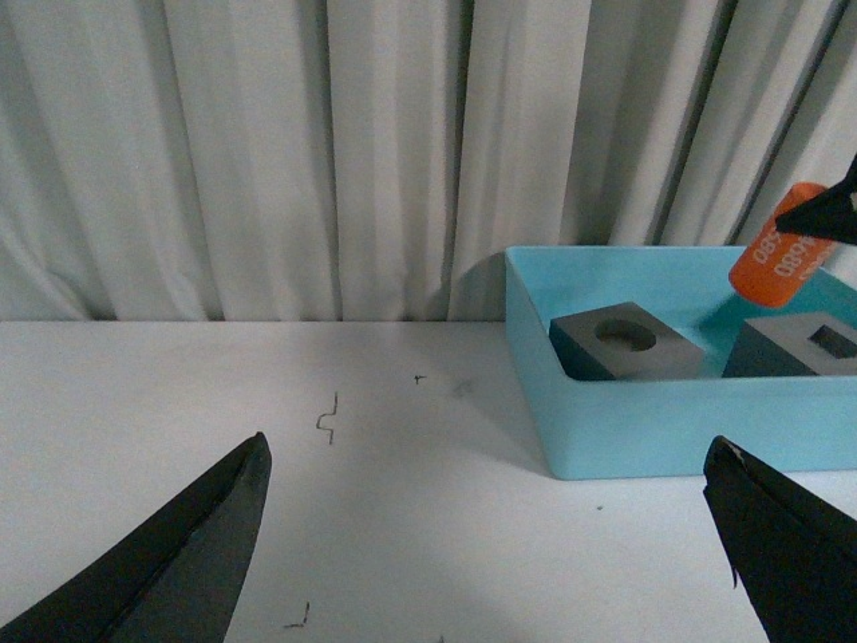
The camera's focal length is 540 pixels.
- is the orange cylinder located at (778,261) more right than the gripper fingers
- yes
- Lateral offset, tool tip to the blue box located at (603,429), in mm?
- About 117 mm right, I think.
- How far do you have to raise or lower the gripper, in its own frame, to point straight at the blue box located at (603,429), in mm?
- Move 184 mm down.
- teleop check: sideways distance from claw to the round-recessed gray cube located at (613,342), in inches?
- Approximately 5.9 in right.
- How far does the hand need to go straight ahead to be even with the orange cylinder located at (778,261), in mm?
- Something like 254 mm.
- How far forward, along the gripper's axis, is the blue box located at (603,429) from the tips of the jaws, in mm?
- Roughly 217 mm ahead of the tips.
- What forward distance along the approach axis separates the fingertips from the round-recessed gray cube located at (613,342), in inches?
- Around 12.3 in forward.
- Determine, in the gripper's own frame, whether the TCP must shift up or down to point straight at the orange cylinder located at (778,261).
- Go down.
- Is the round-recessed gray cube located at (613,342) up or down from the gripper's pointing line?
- It's down in the gripper's frame.
